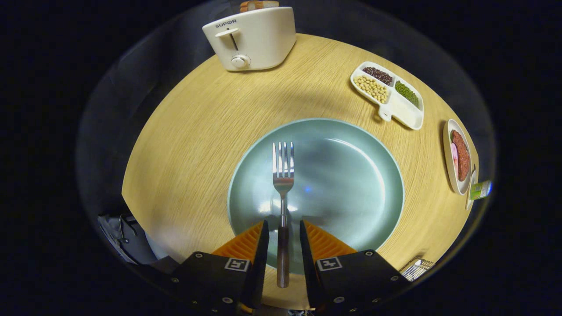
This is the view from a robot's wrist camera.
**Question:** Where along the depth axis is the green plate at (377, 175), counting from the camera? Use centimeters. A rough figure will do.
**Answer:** It's roughly 16 centimeters from the lens.

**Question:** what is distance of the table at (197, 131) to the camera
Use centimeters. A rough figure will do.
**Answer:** It's about 20 centimeters away.

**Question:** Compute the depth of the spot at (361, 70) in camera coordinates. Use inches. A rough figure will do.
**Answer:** Roughly 8 inches from the viewpoint.

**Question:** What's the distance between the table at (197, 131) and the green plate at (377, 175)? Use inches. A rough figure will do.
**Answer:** Estimated: 11 inches.

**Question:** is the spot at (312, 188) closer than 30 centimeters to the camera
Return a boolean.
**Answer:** True

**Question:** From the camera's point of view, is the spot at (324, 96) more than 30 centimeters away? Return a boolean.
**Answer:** False

